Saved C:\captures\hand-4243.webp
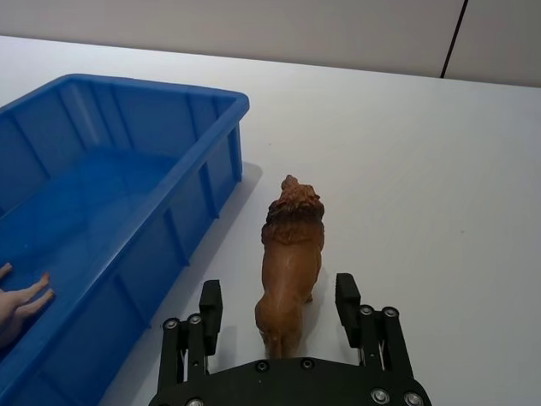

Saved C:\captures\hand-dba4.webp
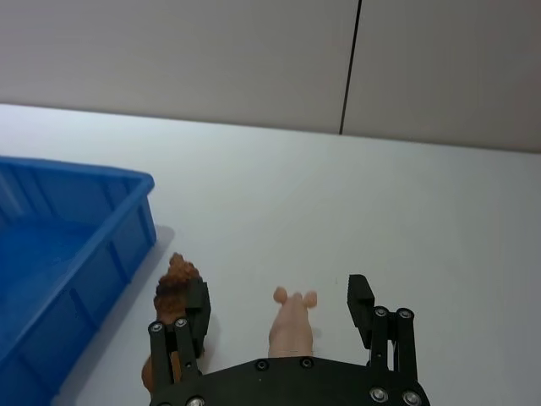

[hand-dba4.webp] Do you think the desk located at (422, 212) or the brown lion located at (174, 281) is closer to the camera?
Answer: The brown lion
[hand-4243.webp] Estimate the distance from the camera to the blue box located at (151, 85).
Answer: 0.28 m
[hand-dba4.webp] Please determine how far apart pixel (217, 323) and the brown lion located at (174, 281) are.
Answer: 0.07 m
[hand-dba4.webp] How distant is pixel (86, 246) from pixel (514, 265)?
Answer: 0.37 m
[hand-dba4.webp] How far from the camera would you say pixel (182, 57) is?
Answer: 0.50 m
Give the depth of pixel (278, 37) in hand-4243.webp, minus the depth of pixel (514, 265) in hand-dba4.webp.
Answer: 0.17 m
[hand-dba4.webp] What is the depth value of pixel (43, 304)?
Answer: 0.20 m
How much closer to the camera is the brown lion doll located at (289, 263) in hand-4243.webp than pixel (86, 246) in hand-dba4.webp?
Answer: 0.07 m
